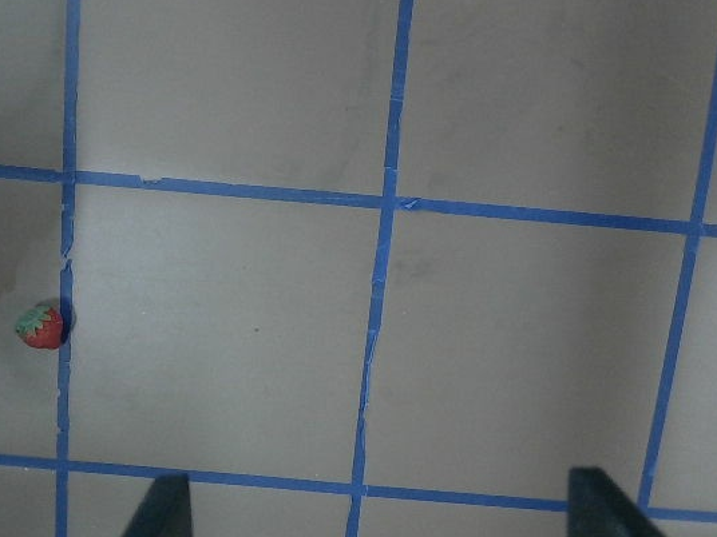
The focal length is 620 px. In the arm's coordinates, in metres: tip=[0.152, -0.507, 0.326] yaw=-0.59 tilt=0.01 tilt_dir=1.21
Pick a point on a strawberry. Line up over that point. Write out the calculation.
Strawberry: at (39, 326)
Where the gripper would land: (349, 295)
Error right in the picture ≈ -0.233 m
Error up in the picture ≈ -0.015 m
Picture right, in the arm's axes = (cos(yaw), sin(yaw)) = (cos(-0.59), sin(-0.59)) = (0.831, -0.556)
Picture up, in the arm's axes = (-sin(yaw), cos(yaw)) = (0.556, 0.831)
Move = error right · picture right + error up · picture up = -0.233 · (0.831, -0.556) + (-0.015) · (0.556, 0.831) = (-0.202, 0.117) m
Target = tip + move = (0.152, -0.507) + (-0.202, 0.117) = (-0.050, -0.390) m
Length of the move = √((-0.202)² + 0.117²) = 0.233 m
Lined up before the move (within 0.02 m)? 0.233 ≥ 0.02, so no
